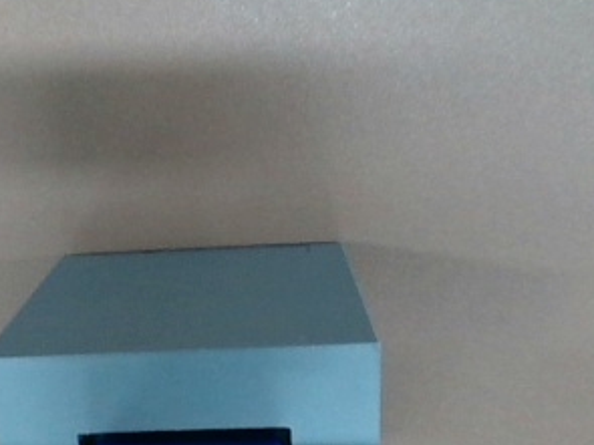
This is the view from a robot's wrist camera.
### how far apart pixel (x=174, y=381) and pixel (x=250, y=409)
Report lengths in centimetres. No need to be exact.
2 centimetres

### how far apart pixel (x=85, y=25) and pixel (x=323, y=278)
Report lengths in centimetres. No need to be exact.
10 centimetres

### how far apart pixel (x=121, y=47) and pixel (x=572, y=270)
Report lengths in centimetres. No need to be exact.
16 centimetres

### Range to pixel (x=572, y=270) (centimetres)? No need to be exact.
25 centimetres

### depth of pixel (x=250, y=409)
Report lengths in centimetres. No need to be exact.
17 centimetres

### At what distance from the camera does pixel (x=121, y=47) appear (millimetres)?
231 millimetres

